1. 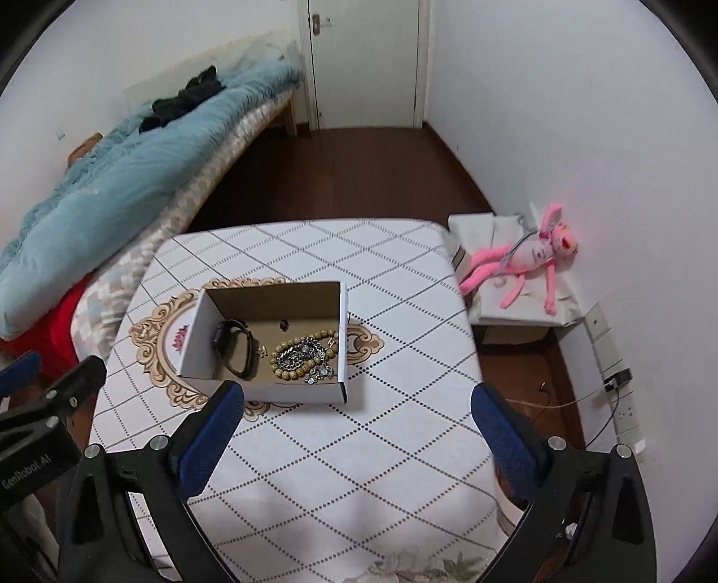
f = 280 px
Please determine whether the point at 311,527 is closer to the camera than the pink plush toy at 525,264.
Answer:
yes
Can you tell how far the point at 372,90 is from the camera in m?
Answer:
1.668 meters
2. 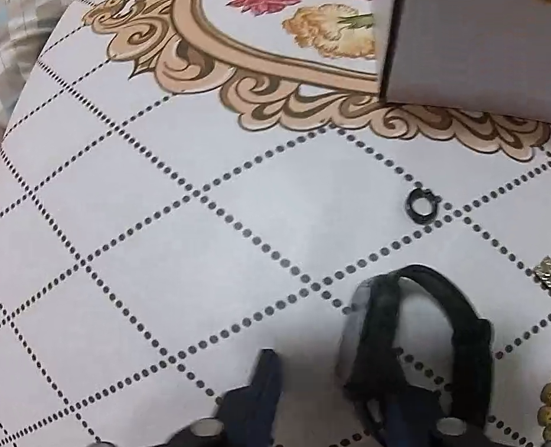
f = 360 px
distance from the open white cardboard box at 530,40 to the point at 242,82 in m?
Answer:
0.124 meters
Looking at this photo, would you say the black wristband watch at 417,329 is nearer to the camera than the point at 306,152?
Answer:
yes
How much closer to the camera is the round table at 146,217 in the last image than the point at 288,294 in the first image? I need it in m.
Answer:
0.172 meters
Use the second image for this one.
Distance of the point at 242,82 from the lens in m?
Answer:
0.162 meters
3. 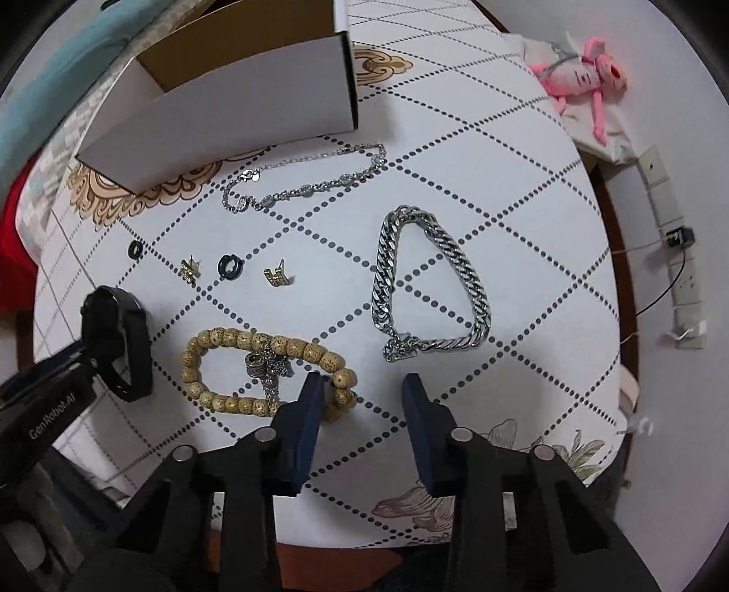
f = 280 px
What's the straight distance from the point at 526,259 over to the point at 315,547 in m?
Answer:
0.203 meters
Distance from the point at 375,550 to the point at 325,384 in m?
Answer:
0.107 meters
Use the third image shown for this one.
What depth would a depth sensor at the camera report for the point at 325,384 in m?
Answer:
0.129 meters
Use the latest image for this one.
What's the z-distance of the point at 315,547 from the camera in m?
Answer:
0.121 meters
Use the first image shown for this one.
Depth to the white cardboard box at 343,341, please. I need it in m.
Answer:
0.262 meters
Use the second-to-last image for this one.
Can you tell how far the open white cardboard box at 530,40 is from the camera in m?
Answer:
0.093 meters
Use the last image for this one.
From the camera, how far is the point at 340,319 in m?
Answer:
0.132 meters
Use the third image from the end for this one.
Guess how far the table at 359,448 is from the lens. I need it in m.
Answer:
0.265 meters
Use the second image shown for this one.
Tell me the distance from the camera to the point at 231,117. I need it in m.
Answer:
0.157 meters
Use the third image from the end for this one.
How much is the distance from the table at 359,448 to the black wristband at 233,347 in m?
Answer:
0.203 meters
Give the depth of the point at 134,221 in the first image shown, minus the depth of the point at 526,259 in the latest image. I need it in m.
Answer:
0.312 meters
